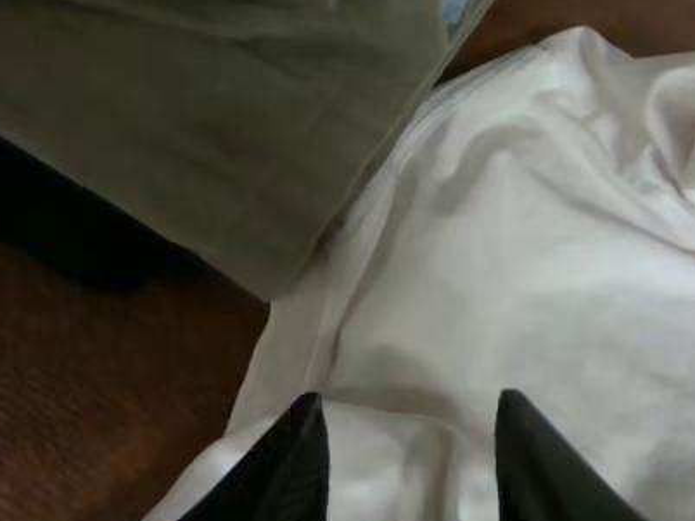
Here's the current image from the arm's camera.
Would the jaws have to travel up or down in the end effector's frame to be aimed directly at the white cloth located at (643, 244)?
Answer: You'd move down.
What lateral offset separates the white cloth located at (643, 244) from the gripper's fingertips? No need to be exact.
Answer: 82mm right, more or less.
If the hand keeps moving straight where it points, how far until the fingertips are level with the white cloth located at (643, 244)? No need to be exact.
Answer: The white cloth located at (643, 244): 106mm.
